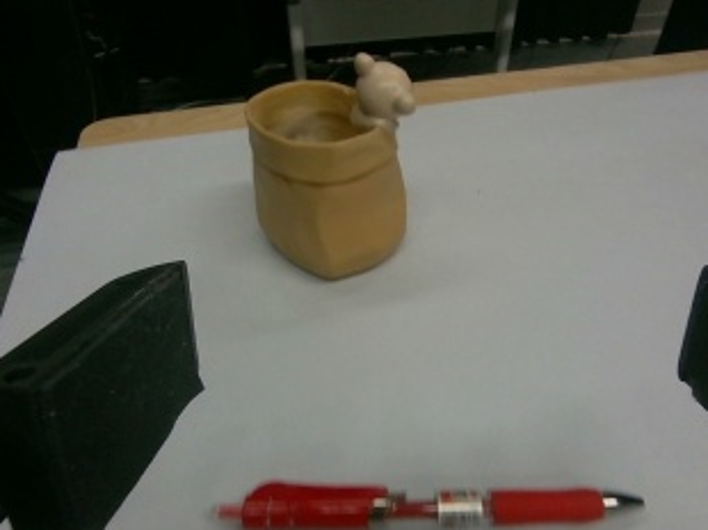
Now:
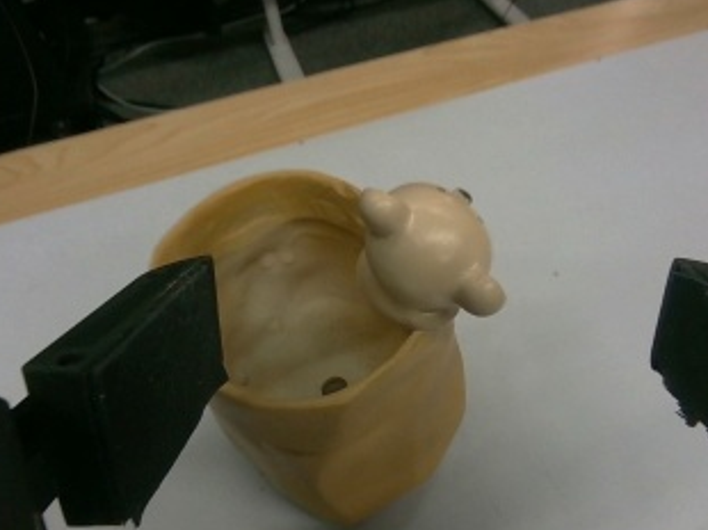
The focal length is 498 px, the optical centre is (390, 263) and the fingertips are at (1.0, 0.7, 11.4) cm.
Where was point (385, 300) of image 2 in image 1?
[361, 115]
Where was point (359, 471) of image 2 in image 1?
[343, 216]
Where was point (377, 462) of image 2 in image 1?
[351, 213]
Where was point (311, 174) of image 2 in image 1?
[331, 85]
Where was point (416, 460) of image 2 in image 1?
[375, 234]
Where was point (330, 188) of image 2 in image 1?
[341, 91]
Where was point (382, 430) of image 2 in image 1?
[355, 184]
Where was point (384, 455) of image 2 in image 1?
[355, 209]
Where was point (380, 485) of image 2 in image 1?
[354, 244]
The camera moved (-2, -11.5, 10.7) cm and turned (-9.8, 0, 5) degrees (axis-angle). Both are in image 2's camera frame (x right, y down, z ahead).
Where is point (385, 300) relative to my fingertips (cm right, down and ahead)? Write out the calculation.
Match in image 1: (361, 115)
Lens distortion: small
With the camera's turn undone = (361, 115) rotated by (9.8, 0, -5) degrees = (341, 20)
Shift in y = 20 − 300 = -280 px
Pixels from centre = 20 − 263 = -243 px
Depth = (focal length × move down − pixels from centre × move ahead) / shift = (498 × (-11.5) − (-243) × 10.7) / (-280) = (-5727 − (-2600.1)) / (-280) = -3126.9 / (-280) = 11.2 cm
Right of the camera = (x − centre x) × depth / focal length = (385 − 390) × 11.2 / 498 = -0.1 cm
Down from the camera = (y − centre y) × depth / focal length = (300 − 263) × 11.2 / 498 = 0.8 cm
From the fingertips = (right, down, depth) − fingertips = (-0.1, 0.8, 11.2) − (1.0, 0.7, 11.4) = (-1.1, 0.1, -0.2) cm
Would closing now pinch that exact spot? yes
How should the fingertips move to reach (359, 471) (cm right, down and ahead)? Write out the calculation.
Match in image 1: (343, 216)
Lens distortion: small
With the camera's turn undone = (343, 216) rotated by (9.8, 0, -5) degrees = (334, 132)
Shift in y = 132 − 471 = -339 px
Pixels from centre = 132 − 263 = -131 px
Depth = (focal length × move down − pixels from centre × move ahead) / shift = (498 × (-11.5) − (-131) × 10.7) / (-339) = (-5727 − (-1401.7)) / (-339) = -4325.3 / (-339) = 12.8 cm
Right of the camera = (x − centre x) × depth / focal length = (359 − 390) × 12.8 / 498 = -0.8 cm
Down from the camera = (y − centre y) × depth / focal length = (471 − 263) × 12.8 / 498 = 5.3 cm
From the fingertips = (right, down, depth) − fingertips = (-0.8, 5.3, 12.8) − (1.0, 0.7, 11.4) = (-1.8, 4.6, 1.4) cm
Would closing now pinch that exact spot? no
